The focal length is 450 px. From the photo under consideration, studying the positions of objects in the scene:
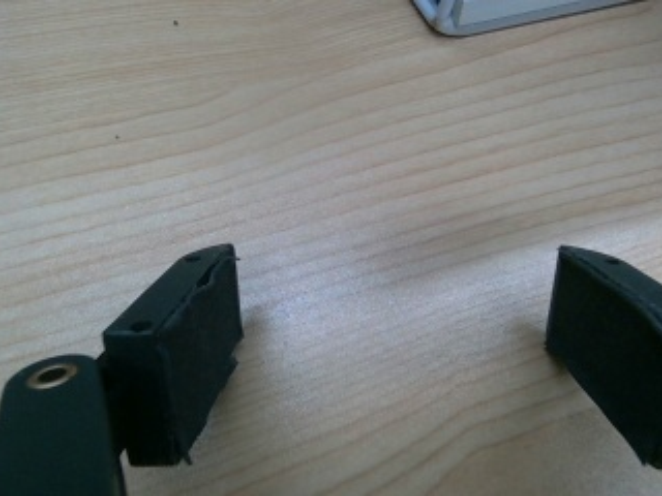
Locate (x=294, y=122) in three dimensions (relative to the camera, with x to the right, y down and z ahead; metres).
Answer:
(-0.011, -0.038, 0.138)

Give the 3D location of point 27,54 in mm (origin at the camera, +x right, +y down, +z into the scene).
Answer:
(-104, -66, 158)

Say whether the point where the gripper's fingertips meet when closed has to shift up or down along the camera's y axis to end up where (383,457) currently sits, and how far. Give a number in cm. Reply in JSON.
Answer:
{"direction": "down", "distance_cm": 3.6}

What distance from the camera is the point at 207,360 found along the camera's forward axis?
0.08 m

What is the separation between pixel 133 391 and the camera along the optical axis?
0.06 meters

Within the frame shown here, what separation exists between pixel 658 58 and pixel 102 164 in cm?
18.3

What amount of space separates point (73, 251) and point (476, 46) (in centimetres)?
14.1

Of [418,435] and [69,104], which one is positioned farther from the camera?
[69,104]

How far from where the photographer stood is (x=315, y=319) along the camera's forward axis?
0.351 ft

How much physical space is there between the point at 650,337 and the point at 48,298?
0.13m

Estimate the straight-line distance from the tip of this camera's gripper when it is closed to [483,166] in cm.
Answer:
4.5

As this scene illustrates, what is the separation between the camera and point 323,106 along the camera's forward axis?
0.14 metres

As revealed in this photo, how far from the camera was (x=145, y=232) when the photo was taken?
0.12 metres

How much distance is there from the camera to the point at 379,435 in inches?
3.70

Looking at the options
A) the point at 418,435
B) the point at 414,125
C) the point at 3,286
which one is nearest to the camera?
the point at 418,435

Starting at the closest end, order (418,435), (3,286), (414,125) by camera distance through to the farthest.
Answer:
(418,435)
(3,286)
(414,125)

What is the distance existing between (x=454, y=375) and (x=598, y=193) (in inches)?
2.68

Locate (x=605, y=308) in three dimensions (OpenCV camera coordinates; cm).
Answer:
(4.6, 1.0, 7.3)

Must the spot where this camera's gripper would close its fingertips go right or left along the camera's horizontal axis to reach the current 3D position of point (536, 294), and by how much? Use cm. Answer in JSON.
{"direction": "right", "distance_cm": 3.6}

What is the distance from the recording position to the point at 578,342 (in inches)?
3.16

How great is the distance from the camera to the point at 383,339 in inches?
4.09

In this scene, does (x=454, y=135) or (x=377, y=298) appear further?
(x=454, y=135)

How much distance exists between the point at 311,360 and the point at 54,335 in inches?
2.39

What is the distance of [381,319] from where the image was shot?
10.6cm

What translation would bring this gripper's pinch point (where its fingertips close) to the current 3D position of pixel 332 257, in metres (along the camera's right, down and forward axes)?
(-0.014, -0.005, 0.002)

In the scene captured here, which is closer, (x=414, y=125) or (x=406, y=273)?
(x=406, y=273)

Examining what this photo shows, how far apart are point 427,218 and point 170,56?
105mm
